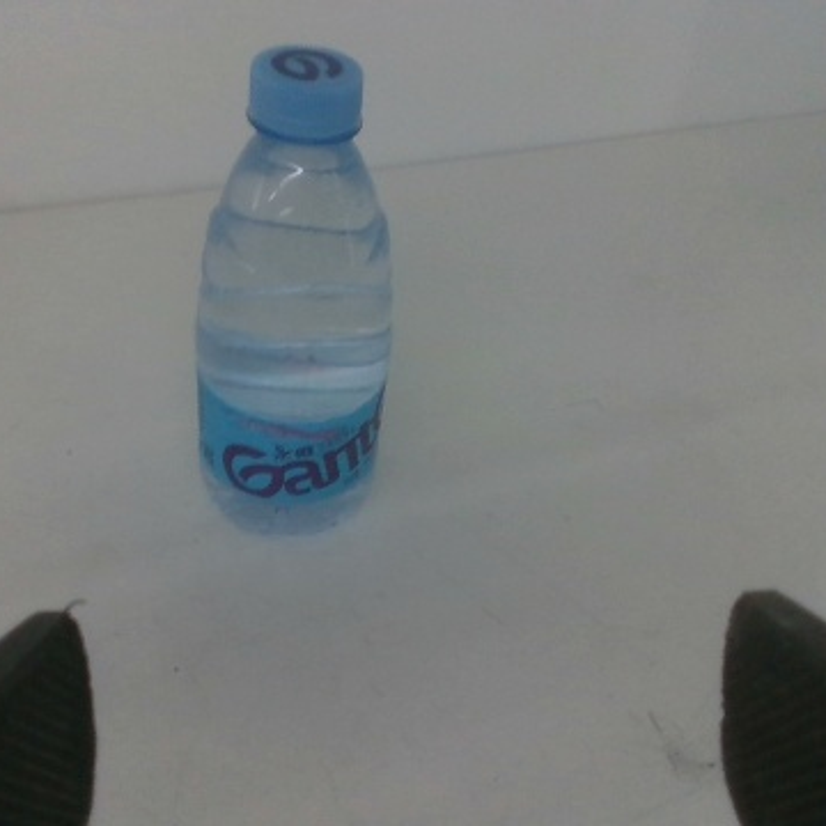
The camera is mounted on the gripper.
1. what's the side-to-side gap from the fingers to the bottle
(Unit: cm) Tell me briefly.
In the left-right direction, the bottle is displaced from the claw by 2.5 centimetres left.
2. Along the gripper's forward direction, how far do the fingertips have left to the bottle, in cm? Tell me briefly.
Depth-wise, along the approach, the bottle lies in front of the fingers by 19.7 centimetres.
